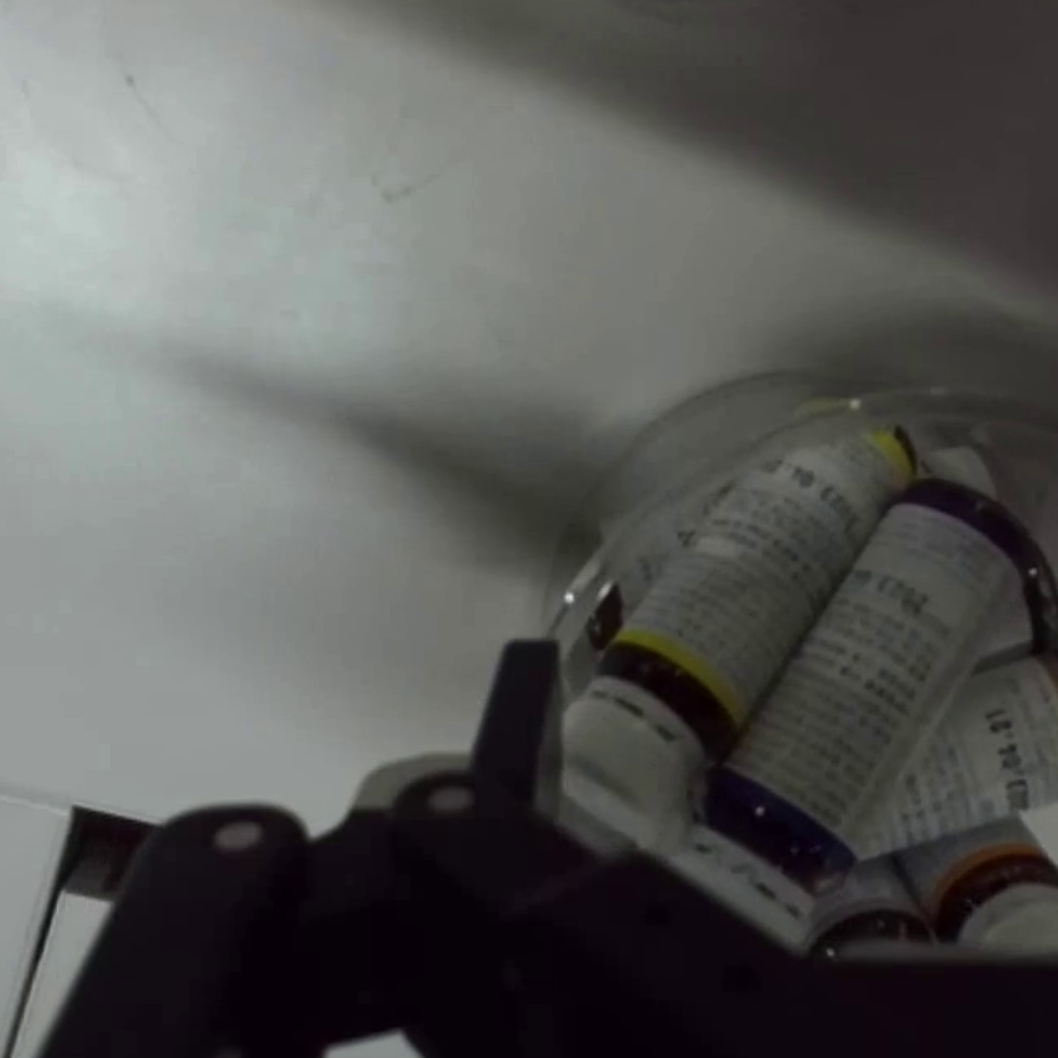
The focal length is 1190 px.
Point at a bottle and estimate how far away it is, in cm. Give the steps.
Location: (951, 559)
Edge pixels: (775, 863), (1010, 513)
Size in pixels = √((1010 - 775)² + (863 - 513)²) = 422 px
Physical size ≈ 6.4 cm
Depth = focal length · physical size / size in pixels = 1190 · 6.4 / 422 = 18.0 cm
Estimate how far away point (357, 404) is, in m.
0.217
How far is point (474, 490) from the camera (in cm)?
22.5
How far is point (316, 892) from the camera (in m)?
0.110
